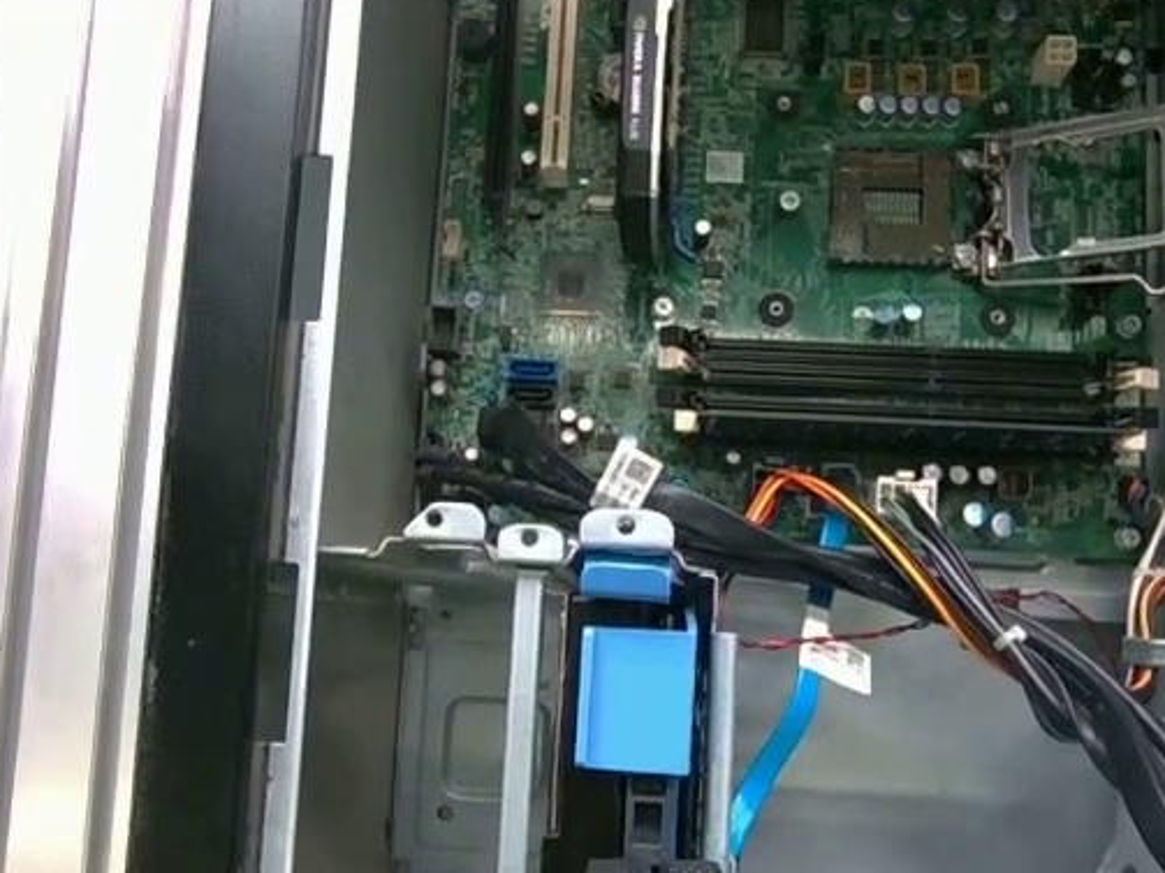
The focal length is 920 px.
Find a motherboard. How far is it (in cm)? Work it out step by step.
Pixel: (716, 251)
Edge pixels: (436, 272), (1140, 272)
Span in the image = 1140 - 436 = 704 px
True span ≈ 23.6 cm
Depth = focal length × true span / span in the image = 920 × 23.6 / 704 = 30.8 cm
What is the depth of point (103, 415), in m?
0.349
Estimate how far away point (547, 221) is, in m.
0.323
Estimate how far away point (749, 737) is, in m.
0.318
